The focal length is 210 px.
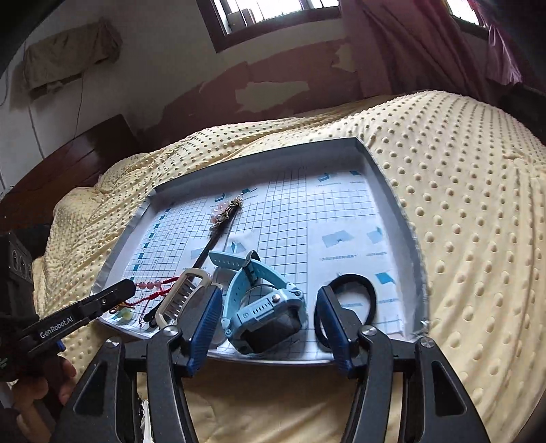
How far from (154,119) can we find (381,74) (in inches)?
52.03

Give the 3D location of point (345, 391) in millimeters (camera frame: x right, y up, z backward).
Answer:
(46, -93, -95)

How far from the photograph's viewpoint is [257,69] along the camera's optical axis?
0.760m

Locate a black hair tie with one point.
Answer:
(355, 300)

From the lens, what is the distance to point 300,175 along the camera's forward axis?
263mm

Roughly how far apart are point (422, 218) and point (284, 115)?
94.4 centimetres

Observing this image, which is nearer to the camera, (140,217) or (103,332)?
(103,332)

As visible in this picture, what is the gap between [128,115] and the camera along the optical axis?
3.520 feet

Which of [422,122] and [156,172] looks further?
[156,172]

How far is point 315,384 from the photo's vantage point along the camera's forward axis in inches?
4.17

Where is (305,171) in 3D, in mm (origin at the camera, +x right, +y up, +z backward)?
(47, 87, -264)

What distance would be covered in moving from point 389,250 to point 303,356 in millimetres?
110

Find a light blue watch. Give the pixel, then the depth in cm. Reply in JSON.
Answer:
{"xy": [266, 307], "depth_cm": 11.6}

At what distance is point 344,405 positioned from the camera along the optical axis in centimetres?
8.9

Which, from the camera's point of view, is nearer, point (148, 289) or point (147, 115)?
point (148, 289)

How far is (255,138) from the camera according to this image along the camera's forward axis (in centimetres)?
51.2

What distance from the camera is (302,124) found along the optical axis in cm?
56.8

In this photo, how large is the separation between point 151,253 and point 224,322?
19.2 cm

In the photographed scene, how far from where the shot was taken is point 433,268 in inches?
5.02
